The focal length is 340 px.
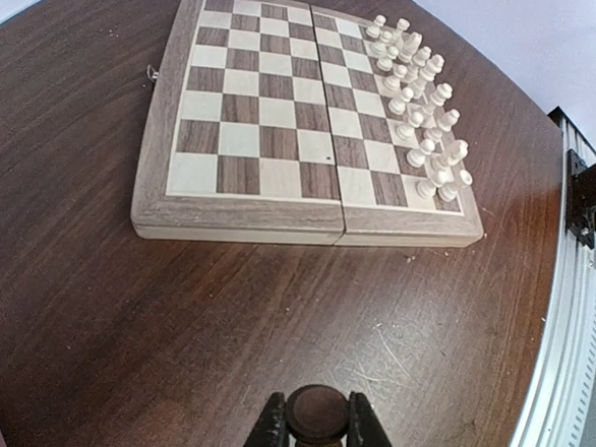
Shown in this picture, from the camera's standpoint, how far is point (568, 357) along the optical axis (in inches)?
11.15

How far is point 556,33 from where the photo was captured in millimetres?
424

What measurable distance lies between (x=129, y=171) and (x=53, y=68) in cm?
15.6

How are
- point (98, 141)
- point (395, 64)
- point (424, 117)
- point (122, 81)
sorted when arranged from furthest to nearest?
point (395, 64)
point (424, 117)
point (122, 81)
point (98, 141)

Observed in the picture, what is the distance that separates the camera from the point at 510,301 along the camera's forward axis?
289mm

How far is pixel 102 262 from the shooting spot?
0.668 feet

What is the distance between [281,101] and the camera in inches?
10.59

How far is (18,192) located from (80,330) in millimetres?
119

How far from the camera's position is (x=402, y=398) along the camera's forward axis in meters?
0.222

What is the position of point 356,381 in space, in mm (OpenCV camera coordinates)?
(40, 110, 219)

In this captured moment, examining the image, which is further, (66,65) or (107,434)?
(66,65)

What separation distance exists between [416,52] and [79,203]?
362mm

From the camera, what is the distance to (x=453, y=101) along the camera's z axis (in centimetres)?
39.5

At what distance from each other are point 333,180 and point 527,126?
40.8 centimetres

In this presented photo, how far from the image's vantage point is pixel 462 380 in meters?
0.241

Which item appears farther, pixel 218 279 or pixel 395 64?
pixel 395 64

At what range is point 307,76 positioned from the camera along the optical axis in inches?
11.44

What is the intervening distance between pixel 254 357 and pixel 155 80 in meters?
0.236

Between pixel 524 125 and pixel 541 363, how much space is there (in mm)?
361

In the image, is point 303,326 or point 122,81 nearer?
point 303,326

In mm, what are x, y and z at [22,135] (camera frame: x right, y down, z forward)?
(-230, -74, 217)

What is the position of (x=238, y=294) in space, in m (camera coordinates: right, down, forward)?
(-0.040, 0.047, 0.223)

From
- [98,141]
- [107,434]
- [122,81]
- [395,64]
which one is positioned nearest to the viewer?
[107,434]
